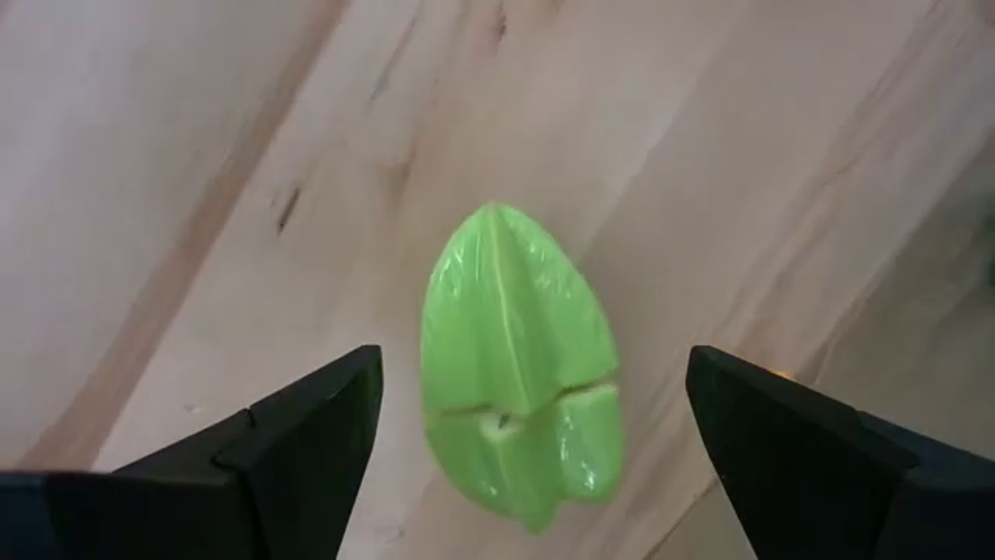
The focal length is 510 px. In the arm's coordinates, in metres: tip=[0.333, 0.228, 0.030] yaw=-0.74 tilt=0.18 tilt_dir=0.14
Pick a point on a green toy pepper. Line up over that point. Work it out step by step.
Green toy pepper: at (520, 357)
Going straight down, the gripper lands at: (545, 368)
Gap right in the image ≈ -0.006 m
Gap up in the image ≈ 0.002 m
Image right, in the arm's axes = (cos(yaw), sin(yaw)) = (cos(-0.74), sin(-0.74)) = (0.738, -0.674)
Image up, in the arm's axes = (-sin(yaw), cos(yaw)) = (0.674, 0.738)
Move = gap right × image right + gap up × image up = -0.006 × (0.738, -0.674) + 0.002 × (0.674, 0.738) = (-0.003, 0.006) m
New position = tip + move = (0.333, 0.228) + (-0.003, 0.006) = (0.330, 0.234) m
Distance to move = √((-0.003)² + 0.006²) = 0.007 m
Lined up before the move (within 0.02 m)? 0.007 < 0.02, so yes
